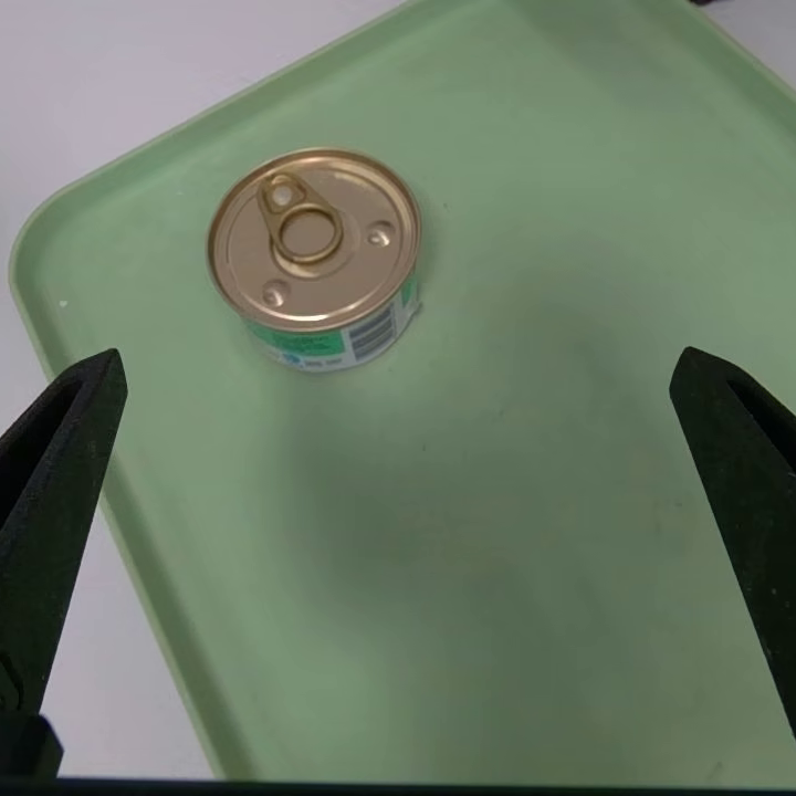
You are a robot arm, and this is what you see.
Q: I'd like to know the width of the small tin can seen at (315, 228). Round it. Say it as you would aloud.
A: Six centimetres.
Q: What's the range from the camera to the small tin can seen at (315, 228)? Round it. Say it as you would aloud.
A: Twenty-three centimetres.
